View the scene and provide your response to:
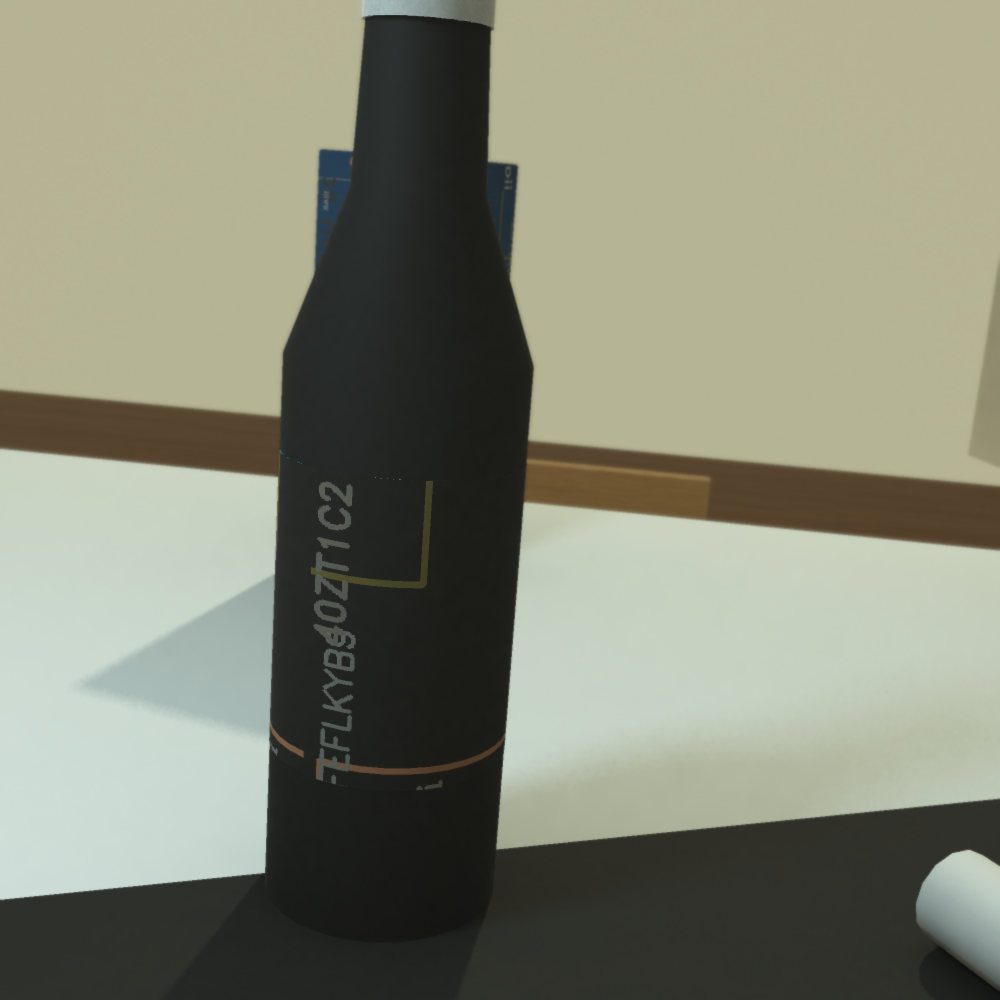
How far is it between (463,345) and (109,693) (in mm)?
237

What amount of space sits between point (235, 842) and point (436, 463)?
141 mm

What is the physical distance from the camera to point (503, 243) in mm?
629

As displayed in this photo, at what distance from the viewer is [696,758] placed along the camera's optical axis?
1.472 ft

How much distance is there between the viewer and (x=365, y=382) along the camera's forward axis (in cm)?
29.2

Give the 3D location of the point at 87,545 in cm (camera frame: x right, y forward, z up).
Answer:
(-19.7, 63.8, -2.2)

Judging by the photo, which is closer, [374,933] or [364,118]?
[364,118]

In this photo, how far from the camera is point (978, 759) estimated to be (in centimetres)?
46.5

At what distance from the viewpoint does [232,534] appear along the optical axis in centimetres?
67.5

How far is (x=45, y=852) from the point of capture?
1.177 ft

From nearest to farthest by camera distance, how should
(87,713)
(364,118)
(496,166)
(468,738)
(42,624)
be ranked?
(364,118)
(468,738)
(87,713)
(42,624)
(496,166)

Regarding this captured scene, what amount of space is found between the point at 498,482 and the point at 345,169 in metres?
0.329

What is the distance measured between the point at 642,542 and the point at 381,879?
41.7 centimetres

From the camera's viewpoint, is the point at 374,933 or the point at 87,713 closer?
the point at 374,933

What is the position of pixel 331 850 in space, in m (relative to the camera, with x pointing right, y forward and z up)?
(-0.040, 0.319, -0.084)

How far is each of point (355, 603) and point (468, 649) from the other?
0.096ft

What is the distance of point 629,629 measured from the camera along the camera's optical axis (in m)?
0.575

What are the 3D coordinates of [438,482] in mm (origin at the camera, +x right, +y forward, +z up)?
(-14, 298, 4)

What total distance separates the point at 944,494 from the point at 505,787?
4.379m

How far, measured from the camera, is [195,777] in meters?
0.408

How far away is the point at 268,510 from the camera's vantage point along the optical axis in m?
0.726

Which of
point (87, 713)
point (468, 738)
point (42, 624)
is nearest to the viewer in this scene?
point (468, 738)
